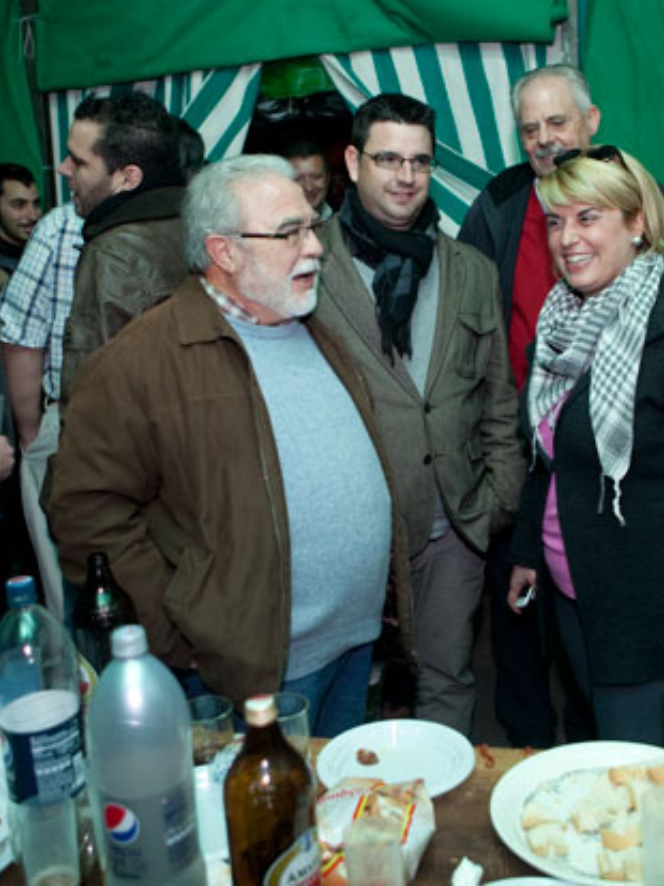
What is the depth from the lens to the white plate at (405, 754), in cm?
153.2
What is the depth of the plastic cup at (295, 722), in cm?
135.8
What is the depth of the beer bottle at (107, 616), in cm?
153.1
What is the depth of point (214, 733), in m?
1.494
